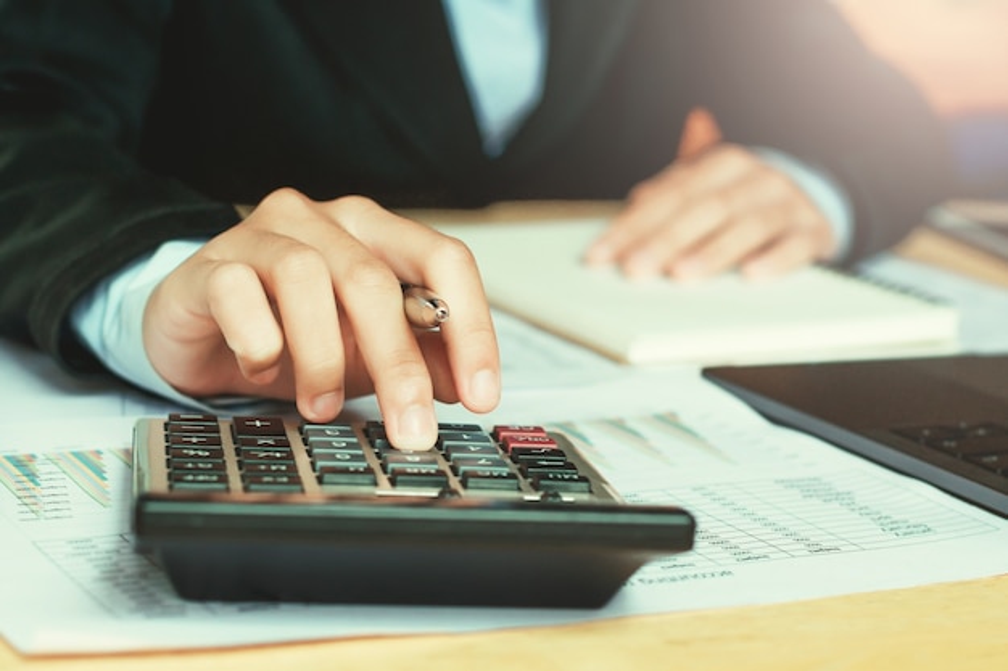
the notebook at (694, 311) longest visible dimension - 21.7cm
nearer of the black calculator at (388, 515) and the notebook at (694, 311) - The black calculator
